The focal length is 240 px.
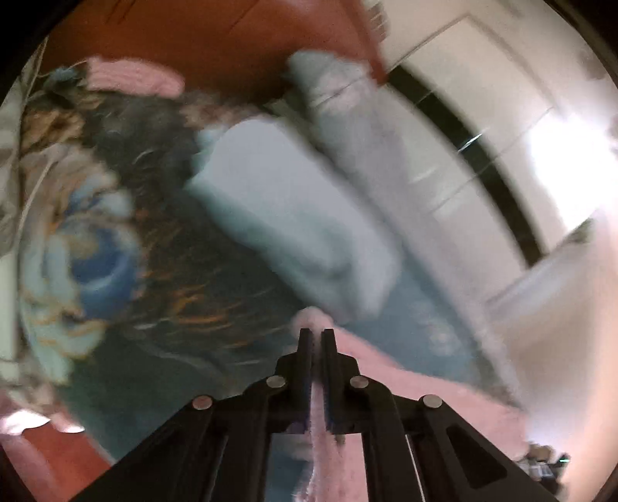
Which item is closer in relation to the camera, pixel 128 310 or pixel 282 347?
pixel 128 310

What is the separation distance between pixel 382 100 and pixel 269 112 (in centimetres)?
137.0

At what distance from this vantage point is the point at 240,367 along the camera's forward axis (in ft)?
0.47

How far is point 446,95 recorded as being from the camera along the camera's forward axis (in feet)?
3.95

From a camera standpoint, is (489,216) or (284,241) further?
(489,216)

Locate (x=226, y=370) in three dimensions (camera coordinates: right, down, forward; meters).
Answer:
(-0.054, 0.065, 0.135)

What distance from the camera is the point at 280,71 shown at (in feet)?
1.72

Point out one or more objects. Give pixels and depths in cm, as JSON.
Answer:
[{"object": "folded pale blue garment", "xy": [294, 209], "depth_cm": 17.2}]

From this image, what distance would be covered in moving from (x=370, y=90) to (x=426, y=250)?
1.792ft

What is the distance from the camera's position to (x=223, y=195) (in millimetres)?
149

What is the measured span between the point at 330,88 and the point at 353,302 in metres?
0.56

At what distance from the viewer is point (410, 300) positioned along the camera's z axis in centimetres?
44.0

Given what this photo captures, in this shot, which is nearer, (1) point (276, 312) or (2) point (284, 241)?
(2) point (284, 241)

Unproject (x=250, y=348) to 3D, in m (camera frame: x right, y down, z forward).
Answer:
(-0.043, 0.056, 0.158)

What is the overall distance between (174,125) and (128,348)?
0.29 metres

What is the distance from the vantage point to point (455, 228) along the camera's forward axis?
1.68 m

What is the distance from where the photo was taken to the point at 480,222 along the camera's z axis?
1.56 meters

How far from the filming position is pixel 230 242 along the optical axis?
0.653ft
